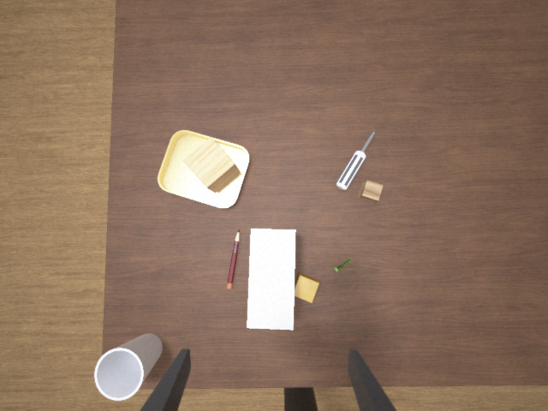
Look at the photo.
**Question:** Distance of the surface at (390, 156) relative to the tray near (185, 180)? Reply in plain English.
**Answer:** Roughly 365 mm.

**Question:** For this image, is the camera closer to the block near (271, 279) or not, when compared with the bolt near (342, 265)? Yes or no?
**Answer:** yes

**Question:** Between the surface at (429, 278) and the bolt near (342, 265), how far is it? Reply in plain English.
**Answer:** ~148 mm

**Question:** Is it the case that the surface at (425, 63) lies farther from the camera than the cup near (126, 368)? Yes or no?
**Answer:** yes

**Question:** Is the cube near (211, 165) less than 200 mm away from where the picture was taken? Yes or no?
**Answer:** no

